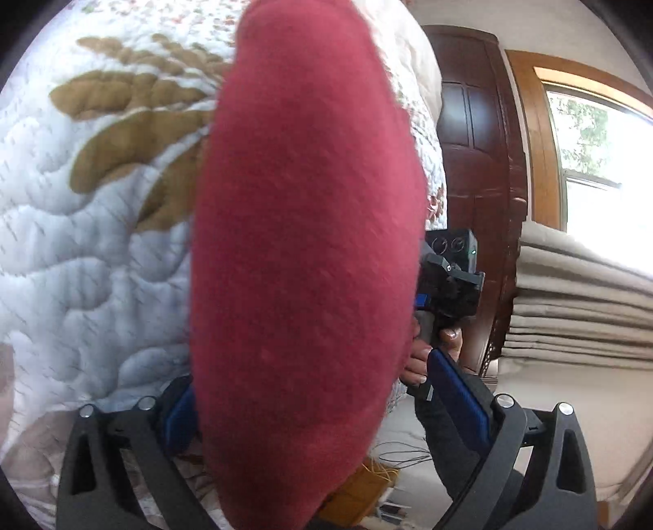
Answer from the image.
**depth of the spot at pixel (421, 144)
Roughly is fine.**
Approximately 32 cm

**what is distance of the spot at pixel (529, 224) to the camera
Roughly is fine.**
Approximately 72 cm

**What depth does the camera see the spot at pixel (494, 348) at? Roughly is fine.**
Approximately 85 cm

